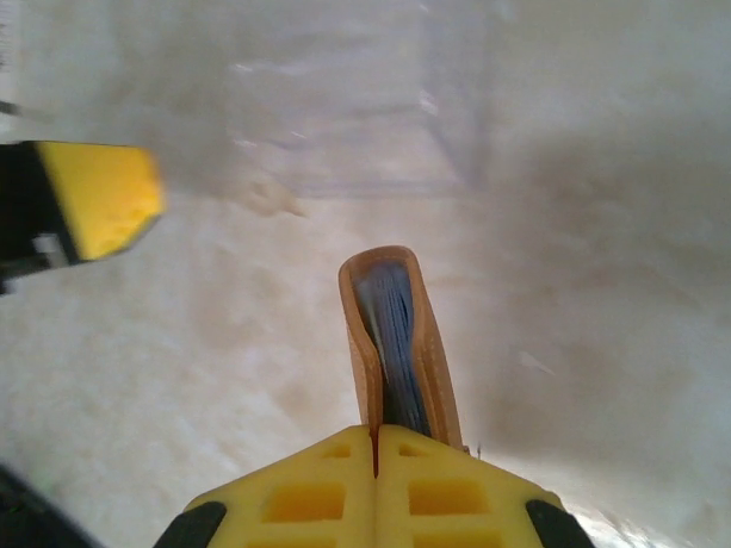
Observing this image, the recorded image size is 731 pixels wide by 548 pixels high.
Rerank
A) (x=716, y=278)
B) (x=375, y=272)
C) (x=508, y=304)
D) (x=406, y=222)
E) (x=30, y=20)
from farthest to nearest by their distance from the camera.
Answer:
1. (x=30, y=20)
2. (x=406, y=222)
3. (x=508, y=304)
4. (x=716, y=278)
5. (x=375, y=272)

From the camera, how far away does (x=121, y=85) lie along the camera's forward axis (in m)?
0.361

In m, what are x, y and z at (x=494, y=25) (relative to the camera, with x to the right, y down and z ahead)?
(0.055, -0.106, 0.198)

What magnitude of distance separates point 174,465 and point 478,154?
0.276 m

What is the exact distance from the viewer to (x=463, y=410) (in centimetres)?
20.3

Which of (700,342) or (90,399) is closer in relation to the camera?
(700,342)

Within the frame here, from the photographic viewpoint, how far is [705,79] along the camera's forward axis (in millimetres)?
157

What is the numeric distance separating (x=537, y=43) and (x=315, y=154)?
11.9 centimetres

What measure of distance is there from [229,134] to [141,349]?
0.168 meters

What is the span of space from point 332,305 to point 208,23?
0.683 ft

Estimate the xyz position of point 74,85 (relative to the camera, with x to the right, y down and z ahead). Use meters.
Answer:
(-0.251, -0.163, 0.402)

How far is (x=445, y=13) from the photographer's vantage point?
8.29 inches

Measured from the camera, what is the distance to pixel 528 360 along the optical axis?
18.8 centimetres

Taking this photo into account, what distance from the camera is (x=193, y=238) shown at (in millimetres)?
308

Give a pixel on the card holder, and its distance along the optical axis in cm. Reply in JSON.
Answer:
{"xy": [388, 329], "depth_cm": 10.3}

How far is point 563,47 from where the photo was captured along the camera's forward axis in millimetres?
182

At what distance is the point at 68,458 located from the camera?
393 mm

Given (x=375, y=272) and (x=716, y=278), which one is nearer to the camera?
(x=375, y=272)
